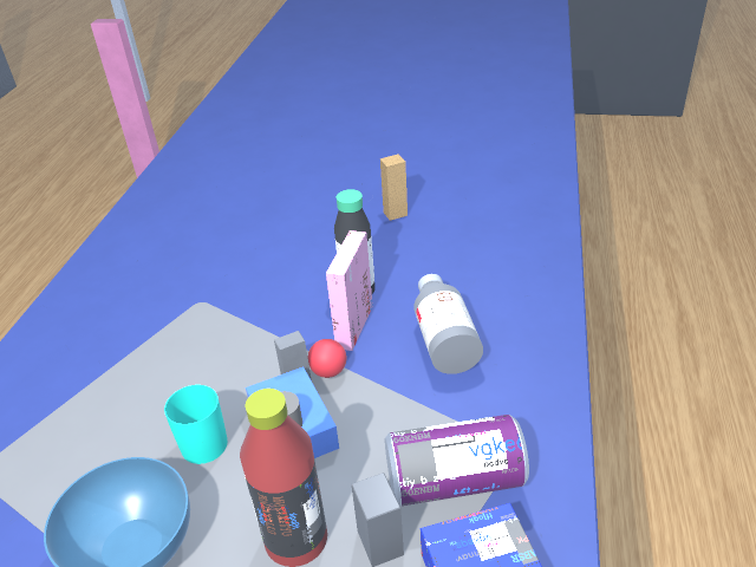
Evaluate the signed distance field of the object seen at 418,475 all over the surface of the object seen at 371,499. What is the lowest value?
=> 8 mm
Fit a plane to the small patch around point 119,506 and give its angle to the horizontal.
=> 37°
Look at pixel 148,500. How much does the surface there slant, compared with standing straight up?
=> 52°
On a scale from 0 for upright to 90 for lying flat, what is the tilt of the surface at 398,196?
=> 0°
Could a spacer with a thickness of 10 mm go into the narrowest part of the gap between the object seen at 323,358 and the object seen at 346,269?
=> yes
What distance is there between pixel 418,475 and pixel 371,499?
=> 56 mm
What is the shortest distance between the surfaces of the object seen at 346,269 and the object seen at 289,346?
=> 49 mm
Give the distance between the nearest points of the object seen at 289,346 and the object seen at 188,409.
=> 79 mm
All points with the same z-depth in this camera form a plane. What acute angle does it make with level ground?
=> 51°
